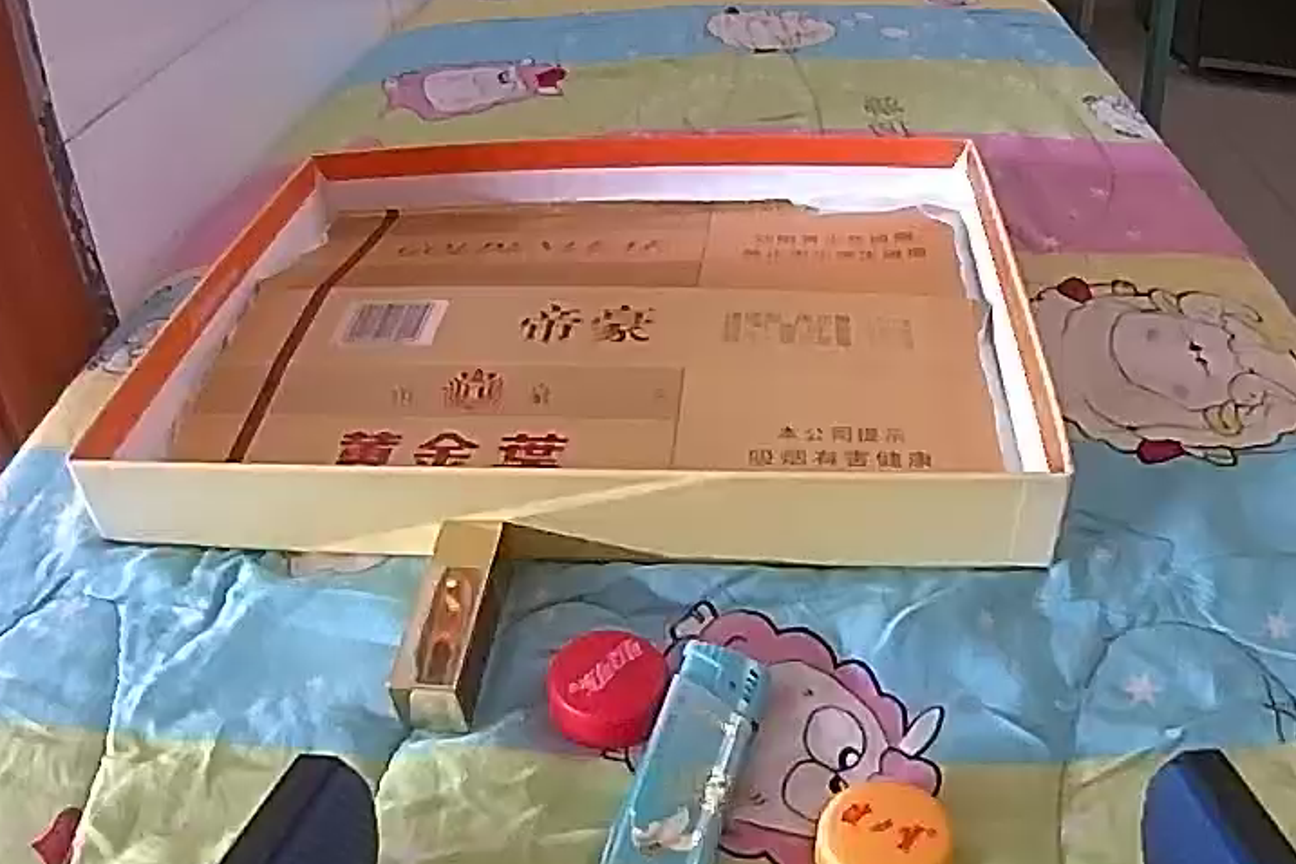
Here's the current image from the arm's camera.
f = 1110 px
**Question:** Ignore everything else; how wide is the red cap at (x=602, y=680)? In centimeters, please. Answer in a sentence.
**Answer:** The red cap at (x=602, y=680) has a width of 2.9 cm.

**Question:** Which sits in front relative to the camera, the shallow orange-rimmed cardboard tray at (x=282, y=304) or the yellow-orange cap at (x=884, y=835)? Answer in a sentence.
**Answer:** From the camera's viewpoint, the closer of the shallow orange-rimmed cardboard tray at (x=282, y=304) and the yellow-orange cap at (x=884, y=835) is the yellow-orange cap.

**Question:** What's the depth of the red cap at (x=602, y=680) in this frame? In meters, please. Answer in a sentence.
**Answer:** From where the picture was taken, the red cap at (x=602, y=680) is about 0.263 m away.

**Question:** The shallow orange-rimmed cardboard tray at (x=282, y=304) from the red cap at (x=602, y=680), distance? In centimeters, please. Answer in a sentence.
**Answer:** Taking depth into account, the shallow orange-rimmed cardboard tray at (x=282, y=304) and the red cap at (x=602, y=680) are 24.0 cm apart.

